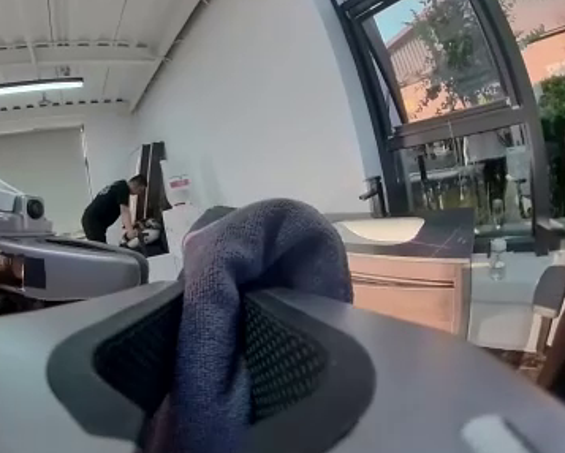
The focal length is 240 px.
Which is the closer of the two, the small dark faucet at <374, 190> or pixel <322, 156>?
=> the small dark faucet at <374, 190>
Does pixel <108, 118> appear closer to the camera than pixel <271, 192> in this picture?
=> no
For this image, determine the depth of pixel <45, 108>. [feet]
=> 8.2 feet
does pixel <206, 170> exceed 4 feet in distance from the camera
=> yes
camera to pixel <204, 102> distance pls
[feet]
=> 6.8 feet
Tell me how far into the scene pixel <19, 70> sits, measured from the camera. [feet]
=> 4.5 feet
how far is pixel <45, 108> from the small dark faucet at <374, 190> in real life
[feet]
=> 16.4 feet
